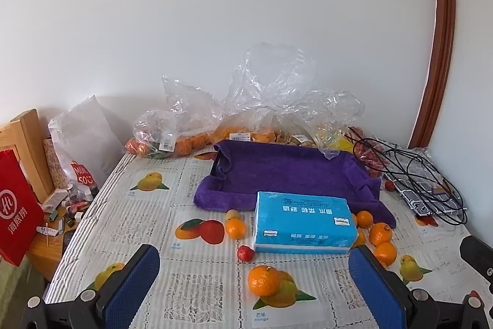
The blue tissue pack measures 9.2 centimeters across.
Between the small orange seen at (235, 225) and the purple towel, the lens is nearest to the small orange.
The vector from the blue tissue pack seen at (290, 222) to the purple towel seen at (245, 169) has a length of 22.7 centimeters.
